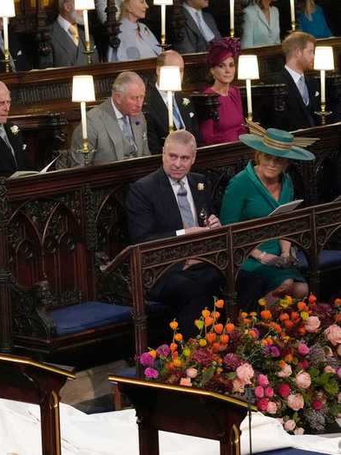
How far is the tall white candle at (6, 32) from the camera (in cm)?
1904.7
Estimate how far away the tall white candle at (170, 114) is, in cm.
1610.9
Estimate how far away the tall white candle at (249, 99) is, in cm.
1760.9
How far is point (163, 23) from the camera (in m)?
22.078
